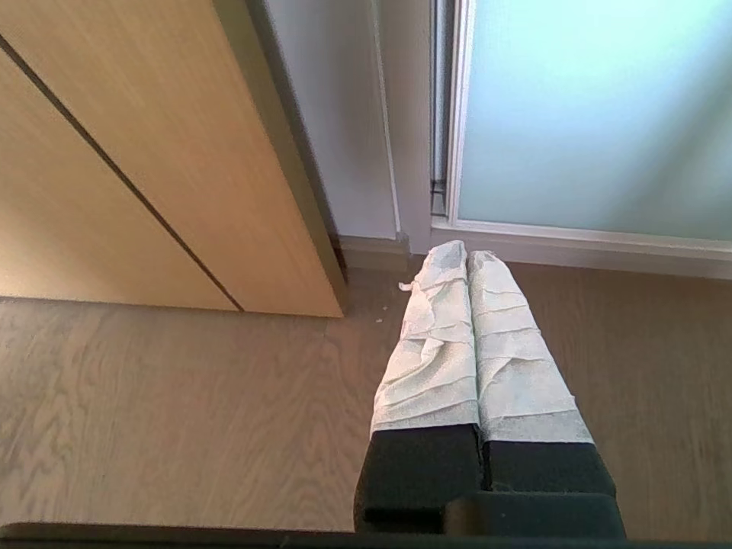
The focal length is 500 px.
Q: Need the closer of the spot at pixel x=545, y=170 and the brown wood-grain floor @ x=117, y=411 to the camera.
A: The spot at pixel x=545, y=170
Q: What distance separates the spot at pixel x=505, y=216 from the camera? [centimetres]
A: Roughly 67.5 centimetres
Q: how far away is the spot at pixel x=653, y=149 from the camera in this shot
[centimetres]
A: Roughly 51.3 centimetres
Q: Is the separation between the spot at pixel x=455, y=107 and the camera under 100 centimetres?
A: Yep
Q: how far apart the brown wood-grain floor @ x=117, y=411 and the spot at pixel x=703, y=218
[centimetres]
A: Roughly 83.4 centimetres
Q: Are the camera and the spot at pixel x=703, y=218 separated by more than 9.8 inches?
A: Yep
